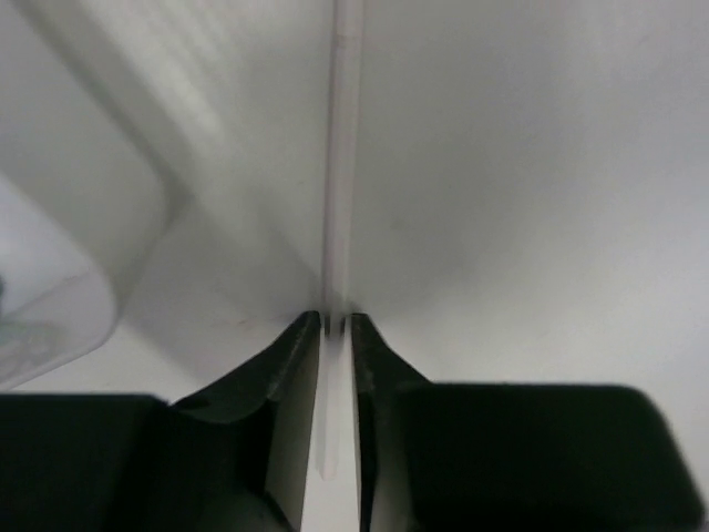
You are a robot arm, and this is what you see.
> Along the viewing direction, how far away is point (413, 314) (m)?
0.152
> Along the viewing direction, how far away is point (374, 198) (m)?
0.124
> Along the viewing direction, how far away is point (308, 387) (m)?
0.114
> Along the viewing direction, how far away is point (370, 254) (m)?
0.135
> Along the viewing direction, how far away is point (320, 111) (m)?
0.109
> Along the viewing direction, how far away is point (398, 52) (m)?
0.102
